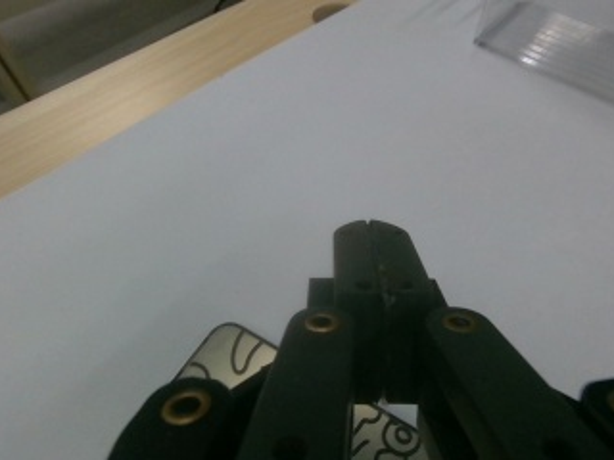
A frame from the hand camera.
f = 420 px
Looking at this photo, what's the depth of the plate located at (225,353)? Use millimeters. 171 millimeters.
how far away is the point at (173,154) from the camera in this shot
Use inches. 10 inches.
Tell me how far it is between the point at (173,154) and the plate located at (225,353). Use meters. 0.13 meters.
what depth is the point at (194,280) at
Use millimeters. 203 millimeters.
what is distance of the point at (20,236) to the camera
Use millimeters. 218 millimeters.
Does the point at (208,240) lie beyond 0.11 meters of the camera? Yes.
